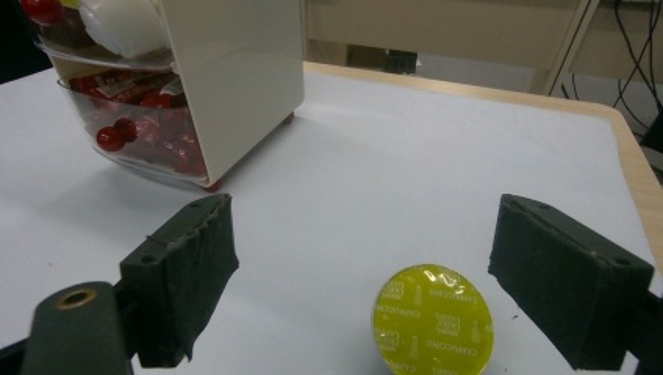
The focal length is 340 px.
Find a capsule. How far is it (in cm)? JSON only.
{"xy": [433, 321], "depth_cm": 14.9}
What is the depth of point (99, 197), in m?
0.270
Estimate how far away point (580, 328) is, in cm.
6.8
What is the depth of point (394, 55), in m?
2.168
